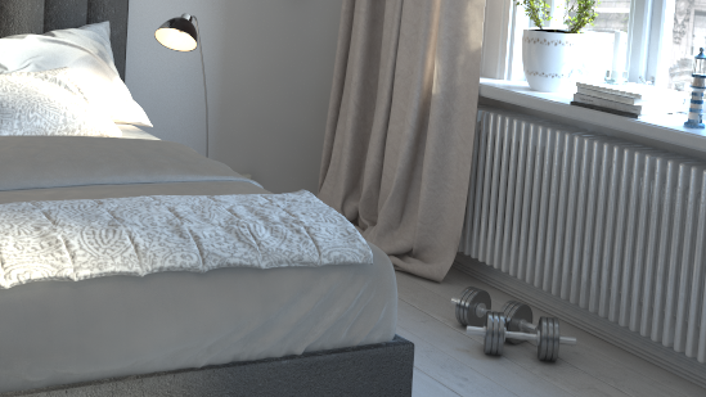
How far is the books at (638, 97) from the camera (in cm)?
357.6
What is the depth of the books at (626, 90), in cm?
357.0
